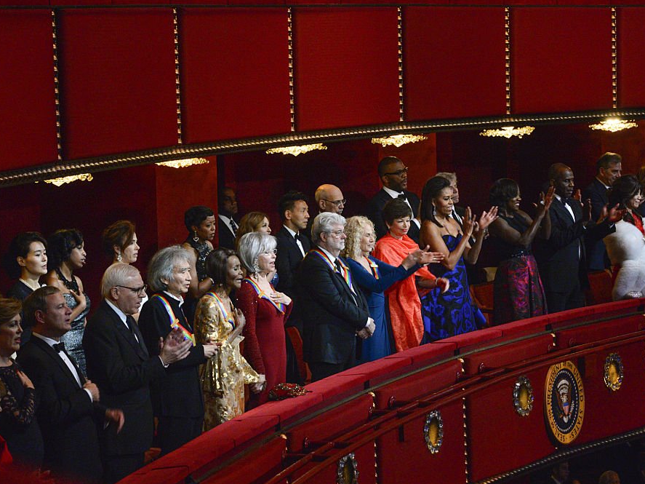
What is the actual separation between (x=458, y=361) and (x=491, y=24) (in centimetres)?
431

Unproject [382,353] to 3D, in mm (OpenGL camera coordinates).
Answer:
(316, -590, -11156)

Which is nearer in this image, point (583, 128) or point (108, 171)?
point (108, 171)

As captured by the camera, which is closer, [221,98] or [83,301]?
[83,301]

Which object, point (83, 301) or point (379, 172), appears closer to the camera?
point (83, 301)

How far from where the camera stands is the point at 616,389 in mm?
14114

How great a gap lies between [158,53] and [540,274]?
12.5 feet

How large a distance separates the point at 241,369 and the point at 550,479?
4.82 m

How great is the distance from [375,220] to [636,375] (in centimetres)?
231

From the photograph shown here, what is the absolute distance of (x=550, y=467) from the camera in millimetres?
13576

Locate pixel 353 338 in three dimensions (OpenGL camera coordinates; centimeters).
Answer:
(16, -48, -1059)

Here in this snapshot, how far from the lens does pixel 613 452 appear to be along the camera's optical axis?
14481 millimetres

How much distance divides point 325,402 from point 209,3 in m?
3.36

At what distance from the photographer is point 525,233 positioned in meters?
12.7

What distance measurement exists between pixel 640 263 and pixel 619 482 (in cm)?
169

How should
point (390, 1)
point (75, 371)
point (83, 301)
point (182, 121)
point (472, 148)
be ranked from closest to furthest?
point (75, 371), point (83, 301), point (182, 121), point (390, 1), point (472, 148)

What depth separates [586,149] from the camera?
60.8ft

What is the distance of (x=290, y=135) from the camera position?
13078mm

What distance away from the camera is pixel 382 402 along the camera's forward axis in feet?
33.8

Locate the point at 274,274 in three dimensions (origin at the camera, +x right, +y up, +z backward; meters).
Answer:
(-0.24, -0.16, -10.58)

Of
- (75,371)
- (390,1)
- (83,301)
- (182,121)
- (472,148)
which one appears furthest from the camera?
(472,148)

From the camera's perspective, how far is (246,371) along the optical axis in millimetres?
9056

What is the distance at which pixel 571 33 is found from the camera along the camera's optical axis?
16.1 meters
